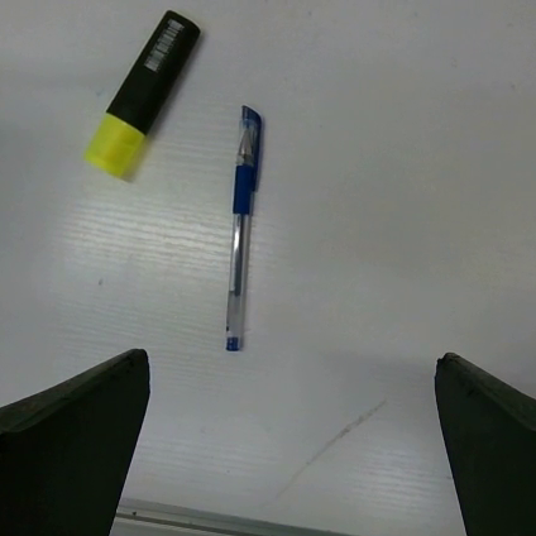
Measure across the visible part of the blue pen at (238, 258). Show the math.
Physical span ≈ 14.7 cm
Edges: (230, 350), (252, 110)
Span in the image = sqrt((252 - 230)^2 + (350 - 110)^2) = 241 px
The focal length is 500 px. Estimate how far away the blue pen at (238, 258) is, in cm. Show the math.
Distance = focal length * physical span / span in the image = 500 * 14.7 / 241 = 30.5 cm
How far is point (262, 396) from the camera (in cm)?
31.0
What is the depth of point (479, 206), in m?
0.298
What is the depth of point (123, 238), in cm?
31.3
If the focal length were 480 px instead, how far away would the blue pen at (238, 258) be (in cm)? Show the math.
Distance = focal length * physical span / span in the image = 480 * 14.7 / 241 = 29.3 cm
